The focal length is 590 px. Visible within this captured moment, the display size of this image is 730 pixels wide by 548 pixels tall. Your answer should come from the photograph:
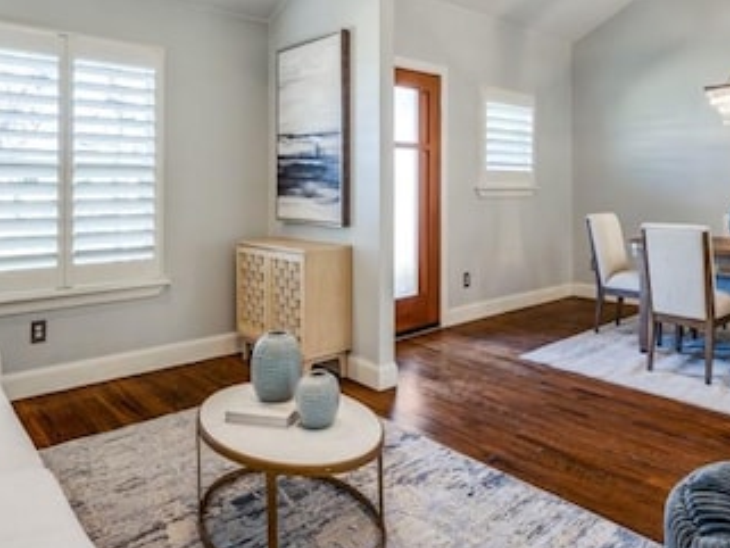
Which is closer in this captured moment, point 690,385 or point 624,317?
point 690,385

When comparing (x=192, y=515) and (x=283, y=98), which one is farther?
(x=283, y=98)

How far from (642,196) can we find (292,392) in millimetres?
4612

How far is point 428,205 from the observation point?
16.3 ft

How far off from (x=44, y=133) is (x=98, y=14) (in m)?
0.80

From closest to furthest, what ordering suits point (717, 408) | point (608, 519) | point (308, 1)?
point (608, 519)
point (717, 408)
point (308, 1)

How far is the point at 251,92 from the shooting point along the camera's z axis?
426cm

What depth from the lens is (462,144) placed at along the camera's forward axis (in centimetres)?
507

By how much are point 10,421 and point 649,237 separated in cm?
346

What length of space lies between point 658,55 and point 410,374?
155 inches

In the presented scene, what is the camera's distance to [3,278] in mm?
3556

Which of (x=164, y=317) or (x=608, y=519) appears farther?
(x=164, y=317)

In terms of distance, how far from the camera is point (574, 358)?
4148mm

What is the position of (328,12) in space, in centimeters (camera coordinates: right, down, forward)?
(-23, -172, 367)

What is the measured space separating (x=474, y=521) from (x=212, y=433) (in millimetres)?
1013

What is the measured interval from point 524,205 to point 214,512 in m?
4.18

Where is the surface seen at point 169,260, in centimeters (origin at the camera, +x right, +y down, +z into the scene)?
(-126, -14, 412)

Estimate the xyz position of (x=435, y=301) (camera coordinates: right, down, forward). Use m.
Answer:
(0.64, 0.19, 5.11)

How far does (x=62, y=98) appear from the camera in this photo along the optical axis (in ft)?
11.6

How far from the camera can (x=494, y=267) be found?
5540mm

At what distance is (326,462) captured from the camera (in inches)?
73.9

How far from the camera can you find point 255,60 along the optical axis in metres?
4.24

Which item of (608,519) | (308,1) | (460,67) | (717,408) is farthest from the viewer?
(460,67)
